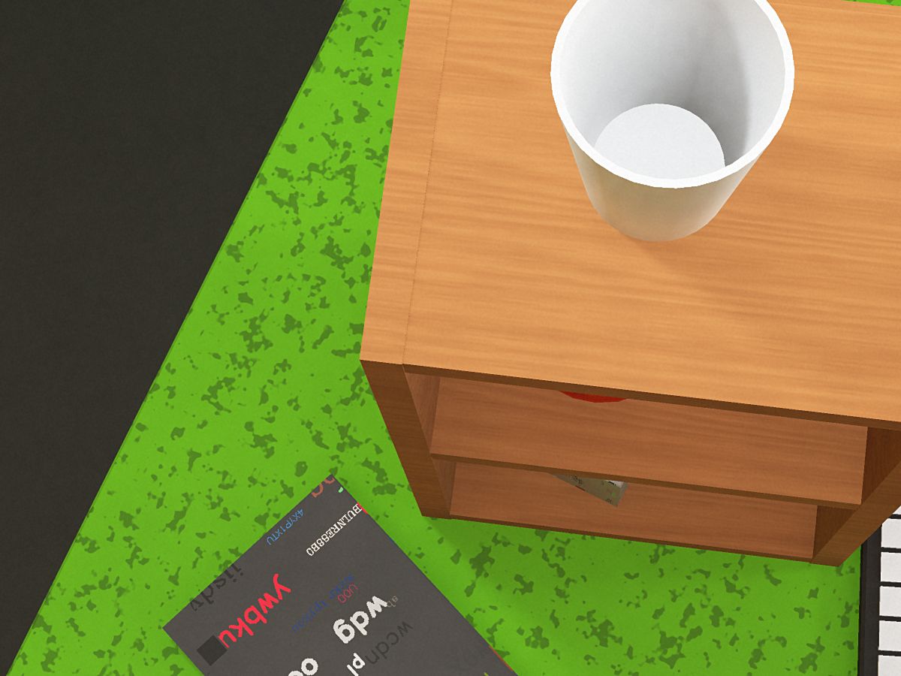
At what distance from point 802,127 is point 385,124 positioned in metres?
0.478

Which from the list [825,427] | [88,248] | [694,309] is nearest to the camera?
[694,309]

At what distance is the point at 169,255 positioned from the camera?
195.0cm

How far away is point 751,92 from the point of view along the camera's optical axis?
2.615 feet

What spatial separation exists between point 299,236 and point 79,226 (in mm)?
717

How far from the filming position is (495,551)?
4.067 ft

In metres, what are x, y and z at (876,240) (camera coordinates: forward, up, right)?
(0.847, 0.038, 0.166)

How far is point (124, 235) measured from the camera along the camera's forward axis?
1.957 m

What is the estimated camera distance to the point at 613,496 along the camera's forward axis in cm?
119.7

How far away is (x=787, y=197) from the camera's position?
33.58 inches

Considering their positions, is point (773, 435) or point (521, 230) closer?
point (521, 230)

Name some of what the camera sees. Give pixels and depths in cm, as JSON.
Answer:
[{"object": "cup", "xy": [669, 104], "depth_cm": 85.9}]

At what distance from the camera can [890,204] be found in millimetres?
850

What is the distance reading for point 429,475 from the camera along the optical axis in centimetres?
110.1

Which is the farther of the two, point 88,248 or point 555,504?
point 88,248

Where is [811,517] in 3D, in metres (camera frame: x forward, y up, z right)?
(1.219, -0.101, 0.202)

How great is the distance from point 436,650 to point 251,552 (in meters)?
0.118

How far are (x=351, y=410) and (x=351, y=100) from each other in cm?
18.9
